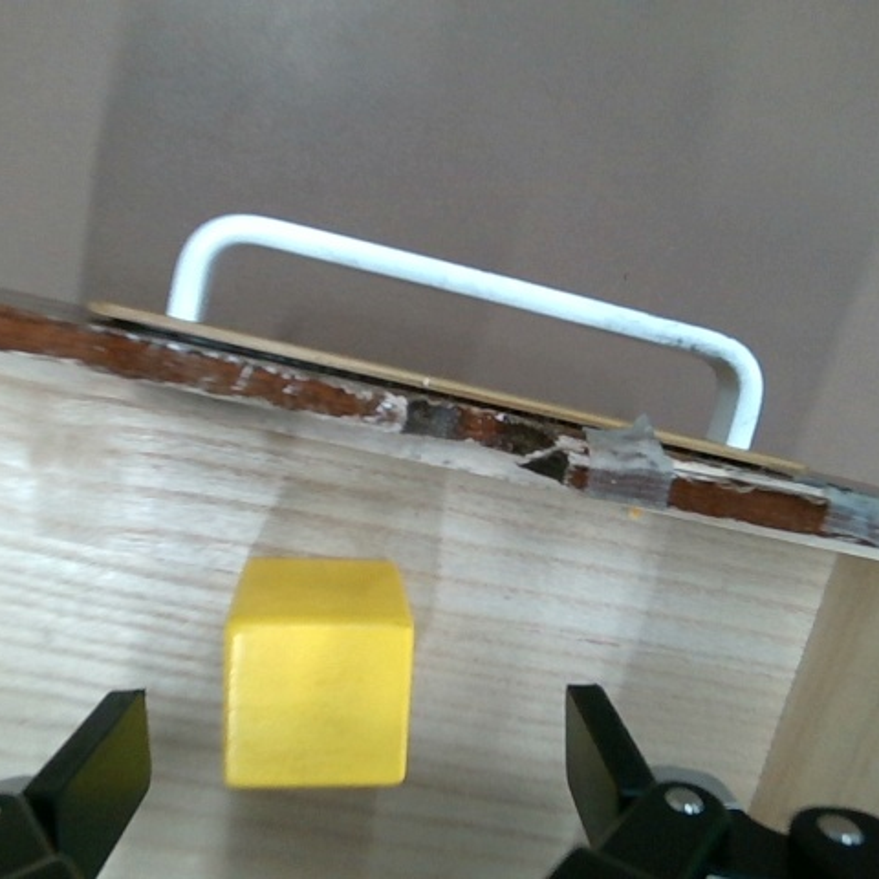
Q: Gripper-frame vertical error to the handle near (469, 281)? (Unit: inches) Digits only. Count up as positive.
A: 3.9
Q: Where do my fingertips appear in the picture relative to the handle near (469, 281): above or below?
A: below
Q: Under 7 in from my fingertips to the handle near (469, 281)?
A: yep
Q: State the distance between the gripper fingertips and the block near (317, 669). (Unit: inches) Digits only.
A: 0.8
